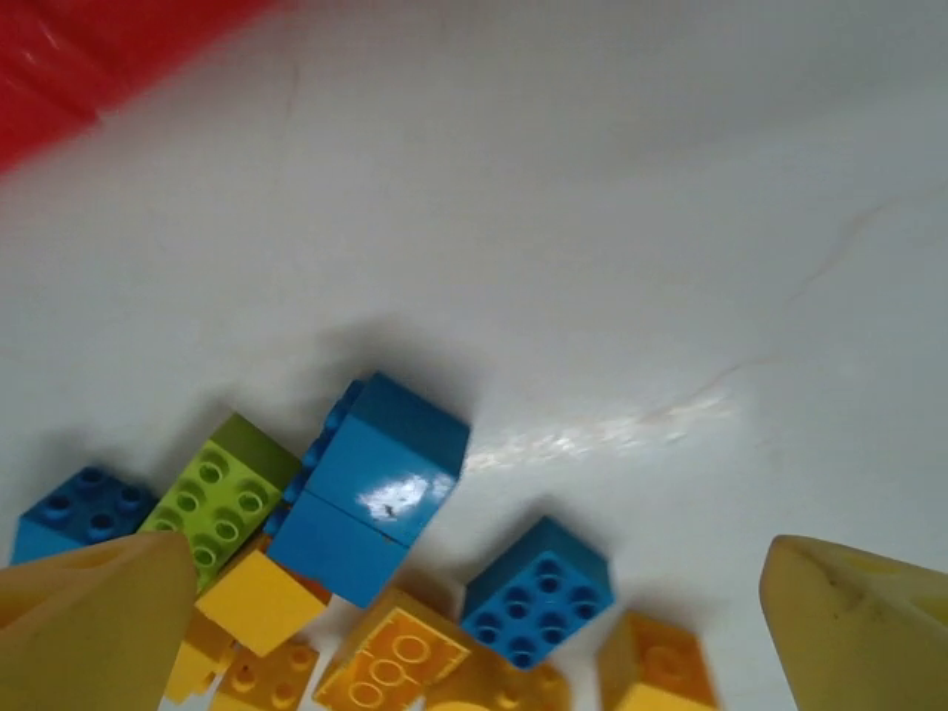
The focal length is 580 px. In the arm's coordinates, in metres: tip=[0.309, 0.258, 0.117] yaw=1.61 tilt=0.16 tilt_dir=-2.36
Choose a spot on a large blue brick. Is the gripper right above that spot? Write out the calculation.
Large blue brick: pixel (371, 482)
Where the gripper would land: (513, 354)
Gap right in the picture ≈ -0.039 m
Gap up in the picture ≈ -0.031 m
Picture right, in the arm's axes = (cos(yaw), sin(yaw)) = (cos(1.61), sin(1.61)) = (-0.039, 0.999)
Picture up, in the arm's axes = (-sin(yaw), cos(yaw)) = (-0.999, -0.039)
Move = gap right × picture right + gap up × picture up = -0.039 × (-0.039, 0.999) + (-0.031) × (-0.999, -0.039) = (0.032, -0.038) m
Goal = tip + move = (0.309, 0.258) + (0.032, -0.038) = (0.341, 0.220) m
Distance to move = √(0.032² + (-0.038)²) = 0.050 m
Lined up (within 0.02 m)? 0.050 ≥ 0.02, so no
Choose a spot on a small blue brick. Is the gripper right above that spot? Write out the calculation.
Small blue brick: pixel (542, 593)
Where the gripper would land: (513, 354)
Gap right in the picture ≈ 0.013 m
Gap up in the picture ≈ -0.077 m
Picture right, in the arm's axes = (cos(yaw), sin(yaw)) = (cos(1.61), sin(1.61)) = (-0.039, 0.999)
Picture up, in the arm's axes = (-sin(yaw), cos(yaw)) = (-0.999, -0.039)
Move = gap right × picture right + gap up × picture up = 0.013 × (-0.039, 0.999) + (-0.077) × (-0.999, -0.039) = (0.076, 0.016) m
Goal = tip + move = (0.309, 0.258) + (0.076, 0.016) = (0.385, 0.274) m
Distance to move = √(0.076² + 0.016²) = 0.078 m
Lined up (within 0.02 m)? 0.078 ≥ 0.02, so no
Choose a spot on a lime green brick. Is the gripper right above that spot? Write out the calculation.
Lime green brick: pixel (224, 495)
Where the gripper would land: (513, 354)
Gap right in the picture ≈ -0.095 m
Gap up in the picture ≈ -0.048 m
Picture right, in the arm's axes = (cos(yaw), sin(yaw)) = (cos(1.61), sin(1.61)) = (-0.039, 0.999)
Picture up, in the arm's axes = (-sin(yaw), cos(yaw)) = (-0.999, -0.039)
Move = gap right × picture right + gap up × picture up = -0.095 × (-0.039, 0.999) + (-0.048) × (-0.999, -0.039) = (0.052, -0.093) m
Goal = tip + move = (0.309, 0.258) + (0.052, -0.093) = (0.361, 0.165) m
Distance to move = √(0.052² + (-0.093)²) = 0.107 m
Lined up (within 0.02 m)? 0.107 ≥ 0.02, so no
